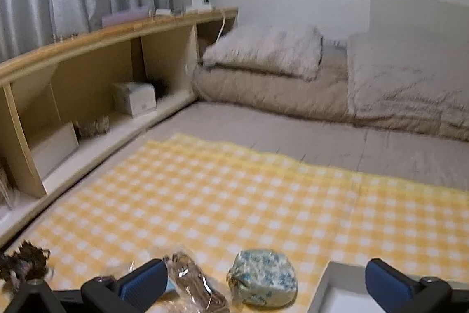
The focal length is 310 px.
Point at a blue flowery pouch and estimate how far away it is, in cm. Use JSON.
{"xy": [261, 276], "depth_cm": 38.5}
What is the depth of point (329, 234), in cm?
50.8
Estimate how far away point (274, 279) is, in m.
0.391
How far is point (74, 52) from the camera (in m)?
0.527
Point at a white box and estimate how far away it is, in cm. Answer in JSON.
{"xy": [52, 145], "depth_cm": 60.5}
